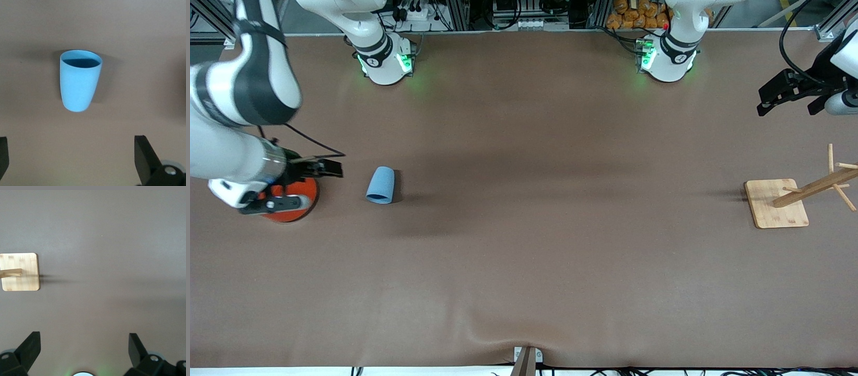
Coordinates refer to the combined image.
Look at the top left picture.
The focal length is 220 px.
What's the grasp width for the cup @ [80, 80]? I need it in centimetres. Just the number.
7.4
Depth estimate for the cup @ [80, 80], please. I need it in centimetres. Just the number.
38.3
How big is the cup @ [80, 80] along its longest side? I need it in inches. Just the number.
4.8
